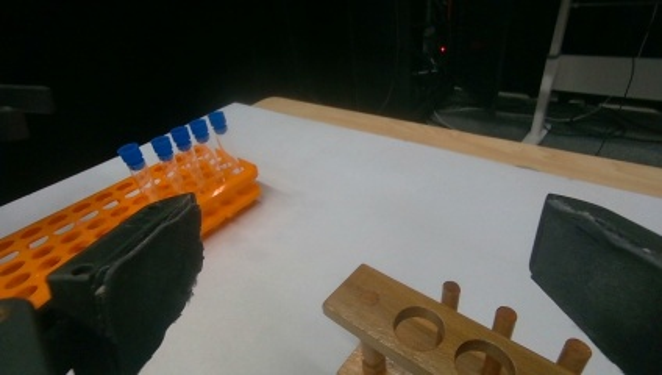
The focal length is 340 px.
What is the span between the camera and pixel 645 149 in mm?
1434

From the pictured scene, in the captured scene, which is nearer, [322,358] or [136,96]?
[322,358]

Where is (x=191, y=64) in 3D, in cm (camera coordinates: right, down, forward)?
(-50.9, -44.6, 123.7)

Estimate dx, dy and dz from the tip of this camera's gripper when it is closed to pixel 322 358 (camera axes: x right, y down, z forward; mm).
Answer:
(-14, 113, 123)

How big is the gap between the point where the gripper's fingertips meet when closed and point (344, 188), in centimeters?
29.1

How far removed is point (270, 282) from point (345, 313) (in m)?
0.149

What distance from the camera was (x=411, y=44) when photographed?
1.521m

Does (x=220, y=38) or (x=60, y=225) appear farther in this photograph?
(x=220, y=38)

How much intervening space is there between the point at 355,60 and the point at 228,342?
154.9 cm

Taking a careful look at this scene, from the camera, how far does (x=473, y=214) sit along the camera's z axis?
0.337 meters

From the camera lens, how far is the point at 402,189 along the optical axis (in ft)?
1.268

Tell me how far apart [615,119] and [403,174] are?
6.069 ft

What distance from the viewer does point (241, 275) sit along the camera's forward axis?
1.015ft

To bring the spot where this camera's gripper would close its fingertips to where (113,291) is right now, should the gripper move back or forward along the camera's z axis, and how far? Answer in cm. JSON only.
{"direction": "back", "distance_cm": 5.7}

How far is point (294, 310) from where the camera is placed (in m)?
0.272

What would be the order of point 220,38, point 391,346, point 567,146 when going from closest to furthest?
point 391,346 < point 220,38 < point 567,146

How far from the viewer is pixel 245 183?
1.212ft

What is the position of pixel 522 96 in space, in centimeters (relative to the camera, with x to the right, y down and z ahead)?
(115.8, -54.7, 203.8)

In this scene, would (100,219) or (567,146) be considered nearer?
(100,219)

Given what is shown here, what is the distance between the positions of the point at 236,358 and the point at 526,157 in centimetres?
41.6

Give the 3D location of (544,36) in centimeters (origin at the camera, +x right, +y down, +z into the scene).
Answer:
(115.1, -80.8, 181.3)

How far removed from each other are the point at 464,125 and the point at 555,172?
1.538 meters

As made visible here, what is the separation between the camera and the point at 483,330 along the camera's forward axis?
0.489ft

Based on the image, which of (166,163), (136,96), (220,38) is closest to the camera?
(166,163)

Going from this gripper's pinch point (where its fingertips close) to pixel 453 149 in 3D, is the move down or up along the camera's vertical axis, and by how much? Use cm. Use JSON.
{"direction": "up", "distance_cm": 6.0}

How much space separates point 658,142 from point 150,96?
2.047 meters

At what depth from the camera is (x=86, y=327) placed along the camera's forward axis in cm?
5.5
